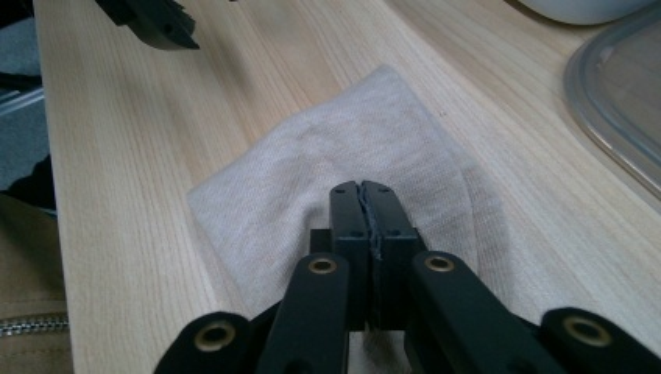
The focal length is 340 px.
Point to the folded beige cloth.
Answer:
[343,164]

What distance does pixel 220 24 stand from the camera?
18.0 centimetres

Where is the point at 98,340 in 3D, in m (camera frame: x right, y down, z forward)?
(-0.078, 0.052, 0.114)

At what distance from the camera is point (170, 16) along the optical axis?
0.370ft

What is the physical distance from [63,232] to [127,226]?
0.089ft

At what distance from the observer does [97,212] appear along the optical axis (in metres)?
0.137

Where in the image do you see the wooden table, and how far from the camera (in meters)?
(117, 156), 0.148 meters

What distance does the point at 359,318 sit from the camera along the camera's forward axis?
2.75 inches

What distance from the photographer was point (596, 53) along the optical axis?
0.452 ft

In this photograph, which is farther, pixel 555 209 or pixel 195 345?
pixel 555 209

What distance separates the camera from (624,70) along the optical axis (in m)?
0.136

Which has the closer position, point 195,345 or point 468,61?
point 195,345

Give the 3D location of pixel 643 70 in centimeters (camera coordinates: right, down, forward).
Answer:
(12.5, -4.6, 13.5)

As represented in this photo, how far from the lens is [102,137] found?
0.154 meters

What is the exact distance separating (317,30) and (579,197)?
0.441ft

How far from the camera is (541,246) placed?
0.364ft

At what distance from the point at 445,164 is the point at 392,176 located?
0.017 m

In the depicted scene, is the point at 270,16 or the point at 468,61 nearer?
the point at 468,61

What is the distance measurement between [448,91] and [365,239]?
0.100 m
